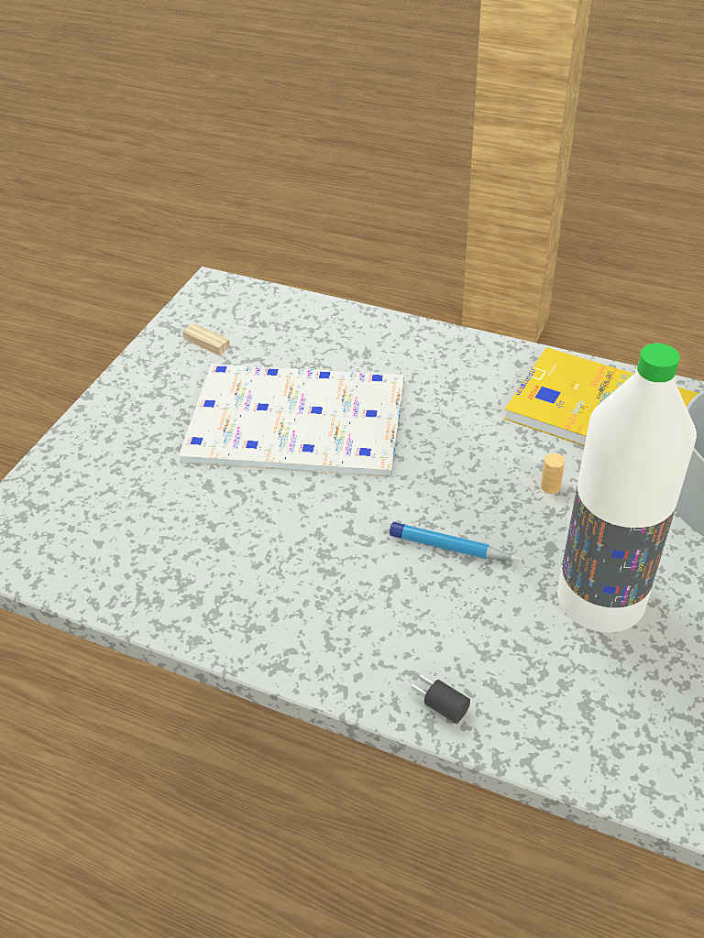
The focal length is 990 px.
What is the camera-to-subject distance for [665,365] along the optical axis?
769mm

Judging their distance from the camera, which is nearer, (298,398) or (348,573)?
(348,573)

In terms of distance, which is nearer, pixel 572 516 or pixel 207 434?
pixel 572 516

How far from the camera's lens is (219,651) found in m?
0.96

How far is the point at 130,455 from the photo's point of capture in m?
1.17

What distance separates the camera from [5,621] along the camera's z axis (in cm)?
210.5

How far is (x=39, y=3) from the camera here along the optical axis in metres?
4.64

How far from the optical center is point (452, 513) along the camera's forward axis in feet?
3.56

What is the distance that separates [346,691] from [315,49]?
3.81m

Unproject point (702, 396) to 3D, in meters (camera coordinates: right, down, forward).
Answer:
(0.381, -0.079, 1.072)

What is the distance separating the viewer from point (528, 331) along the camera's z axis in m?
2.67

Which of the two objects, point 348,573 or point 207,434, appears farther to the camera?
point 207,434

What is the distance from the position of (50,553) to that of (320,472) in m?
0.31

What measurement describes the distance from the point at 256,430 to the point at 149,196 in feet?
7.92

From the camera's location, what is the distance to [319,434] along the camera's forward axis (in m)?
1.16

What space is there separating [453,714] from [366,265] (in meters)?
2.29

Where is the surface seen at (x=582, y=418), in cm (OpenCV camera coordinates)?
(27.2, -6.0, 116.2)
